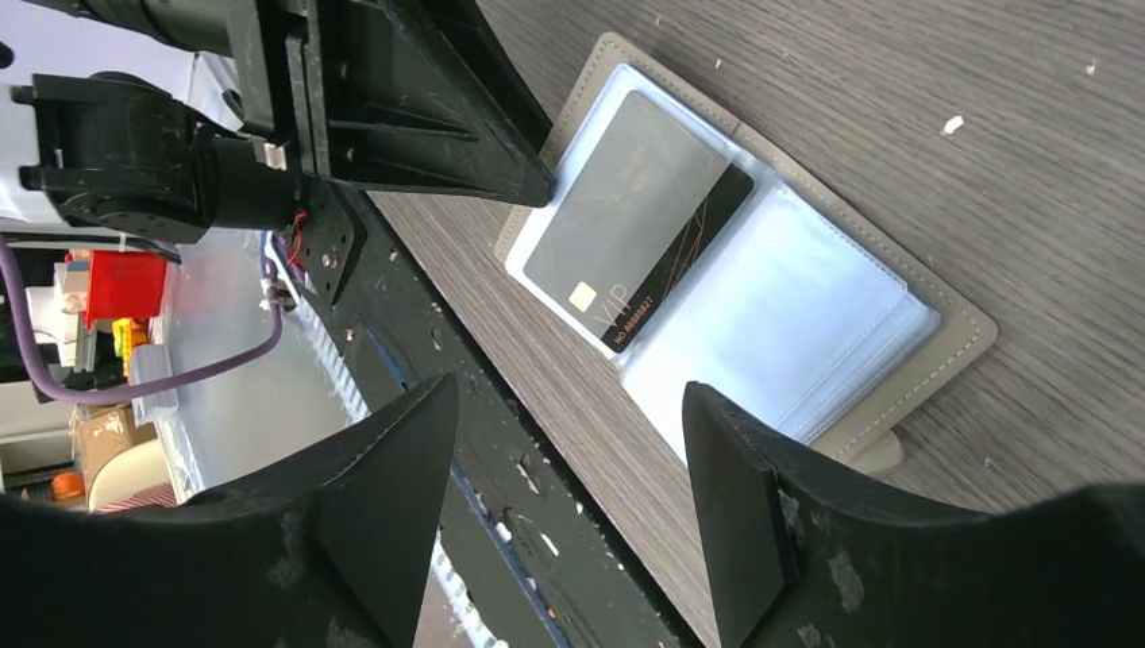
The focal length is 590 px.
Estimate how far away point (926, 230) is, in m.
0.166
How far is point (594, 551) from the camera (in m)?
0.259
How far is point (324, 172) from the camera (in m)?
0.206
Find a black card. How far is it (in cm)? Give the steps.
Location: (658, 192)
Endpoints: (563, 307), (695, 136)
Apparent size = √((695 - 563)² + (307 - 136)²) = 216 px
Actual size ≈ 8.0 cm
Depth = focal length · actual size / apparent size = 590 · 8.0 / 216 = 21.9 cm
